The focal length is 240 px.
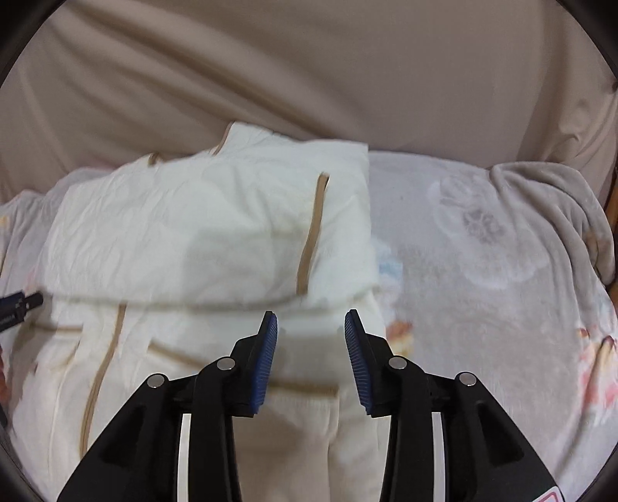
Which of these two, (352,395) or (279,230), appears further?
(279,230)

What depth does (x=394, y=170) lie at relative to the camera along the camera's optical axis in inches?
12.45

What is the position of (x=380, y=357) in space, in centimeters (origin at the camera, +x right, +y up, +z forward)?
(2.6, -3.6, 8.1)

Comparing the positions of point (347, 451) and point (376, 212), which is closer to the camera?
point (347, 451)

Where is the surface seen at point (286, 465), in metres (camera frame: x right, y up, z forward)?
(-0.015, -0.129, 0.109)

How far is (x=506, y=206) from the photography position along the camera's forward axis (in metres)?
0.27

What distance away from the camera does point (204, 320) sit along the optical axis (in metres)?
0.18

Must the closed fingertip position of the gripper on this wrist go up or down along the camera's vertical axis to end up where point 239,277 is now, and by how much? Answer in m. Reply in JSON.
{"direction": "up", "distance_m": 0.023}

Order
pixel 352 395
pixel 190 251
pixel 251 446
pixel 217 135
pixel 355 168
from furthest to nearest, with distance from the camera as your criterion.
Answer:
1. pixel 217 135
2. pixel 355 168
3. pixel 190 251
4. pixel 352 395
5. pixel 251 446

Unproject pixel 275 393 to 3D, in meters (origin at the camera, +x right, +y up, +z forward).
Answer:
(-0.024, -0.092, 0.147)

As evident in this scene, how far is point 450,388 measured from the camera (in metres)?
0.07

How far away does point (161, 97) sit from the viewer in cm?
23.8

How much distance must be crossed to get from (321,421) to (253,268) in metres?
0.13

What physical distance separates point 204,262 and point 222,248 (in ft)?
0.07

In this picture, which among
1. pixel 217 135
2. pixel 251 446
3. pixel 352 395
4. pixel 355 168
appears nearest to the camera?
pixel 251 446

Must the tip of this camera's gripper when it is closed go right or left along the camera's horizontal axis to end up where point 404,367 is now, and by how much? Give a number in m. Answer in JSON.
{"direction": "right", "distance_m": 0.031}

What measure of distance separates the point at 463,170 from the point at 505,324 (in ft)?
0.86

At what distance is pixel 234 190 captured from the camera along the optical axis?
0.703 feet

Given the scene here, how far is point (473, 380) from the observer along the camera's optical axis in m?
0.06

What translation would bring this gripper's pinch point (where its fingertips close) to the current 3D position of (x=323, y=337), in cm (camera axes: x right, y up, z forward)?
(0.9, -2.1, 4.1)

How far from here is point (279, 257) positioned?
191 millimetres

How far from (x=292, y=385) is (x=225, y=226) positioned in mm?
142

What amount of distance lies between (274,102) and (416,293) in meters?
0.30

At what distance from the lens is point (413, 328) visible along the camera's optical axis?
0.628ft

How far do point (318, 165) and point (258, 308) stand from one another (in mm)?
158

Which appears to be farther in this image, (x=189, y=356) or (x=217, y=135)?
(x=217, y=135)

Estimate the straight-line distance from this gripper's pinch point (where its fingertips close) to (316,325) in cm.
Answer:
4.7
